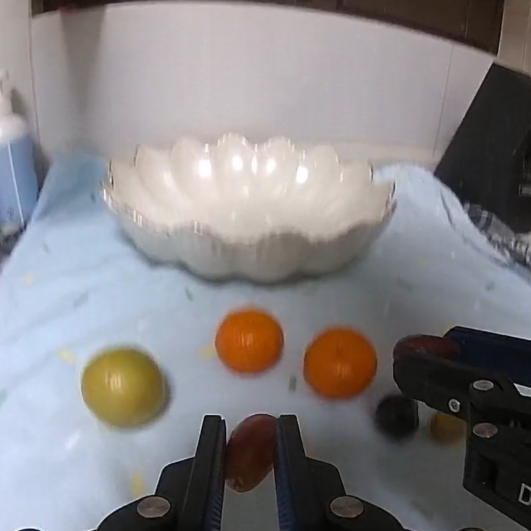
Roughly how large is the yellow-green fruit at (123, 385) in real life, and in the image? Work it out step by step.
True span: about 4.4 cm
Edges: (123, 347), (123, 427)
Span in pixels = 427 - 347 = 80 px
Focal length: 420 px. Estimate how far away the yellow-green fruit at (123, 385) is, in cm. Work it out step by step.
Depth = focal length * true span / span in pixels = 420 * 4.4 / 80 = 23.1 cm
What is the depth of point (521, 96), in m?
0.393
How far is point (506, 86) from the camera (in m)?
0.410
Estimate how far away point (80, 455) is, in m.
0.214
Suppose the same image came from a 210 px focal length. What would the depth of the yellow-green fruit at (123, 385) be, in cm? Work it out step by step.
Depth = focal length * true span / span in pixels = 210 * 4.4 / 80 = 11.6 cm
